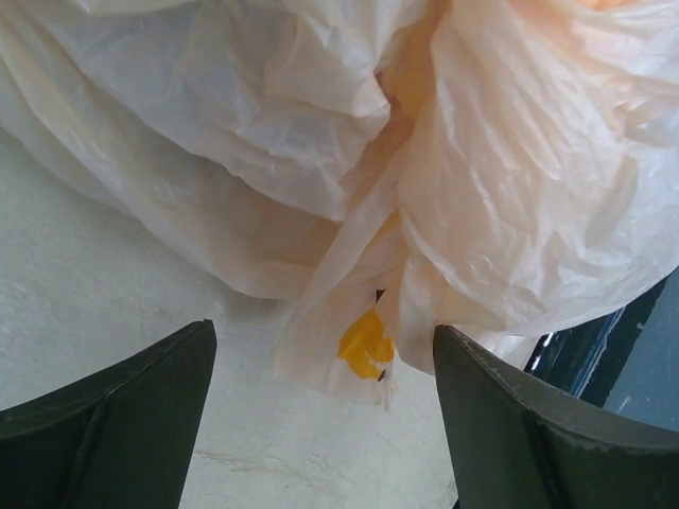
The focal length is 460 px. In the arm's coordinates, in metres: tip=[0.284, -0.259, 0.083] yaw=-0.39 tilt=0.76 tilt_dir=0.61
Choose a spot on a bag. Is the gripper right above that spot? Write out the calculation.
Bag: at (466, 159)
Spot straight below the gripper: (263, 285)
Error right in the image ≈ 0.023 m
Error up in the image ≈ 0.056 m
Image right, in the arm's axes = (cos(yaw), sin(yaw)) = (cos(-0.39), sin(-0.39)) = (0.925, -0.380)
Image up, in the arm's axes = (-sin(yaw), cos(yaw)) = (0.380, 0.925)
Move = error right × image right + error up × image up = 0.023 × (0.925, -0.380) + 0.056 × (0.380, 0.925) = (0.043, 0.043) m
Goal = tip + move = (0.284, -0.259) + (0.043, 0.043) = (0.327, -0.216) m
Length of the move = √(0.043² + 0.043²) = 0.061 m
Lined up (within 0.02 m)? 0.061 ≥ 0.02, so no
